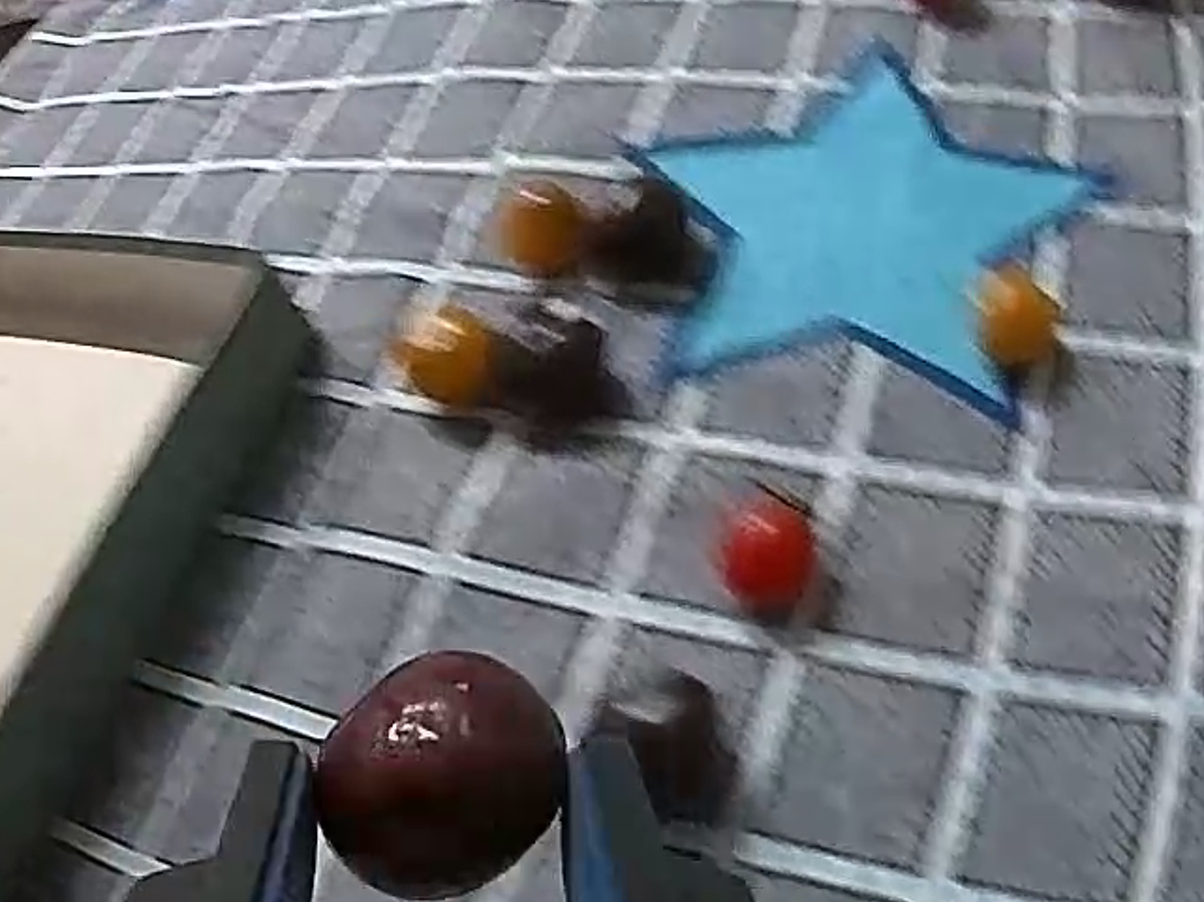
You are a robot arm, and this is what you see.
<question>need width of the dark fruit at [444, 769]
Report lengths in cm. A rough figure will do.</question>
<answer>3 cm</answer>
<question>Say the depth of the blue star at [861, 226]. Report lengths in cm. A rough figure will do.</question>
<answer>27 cm</answer>
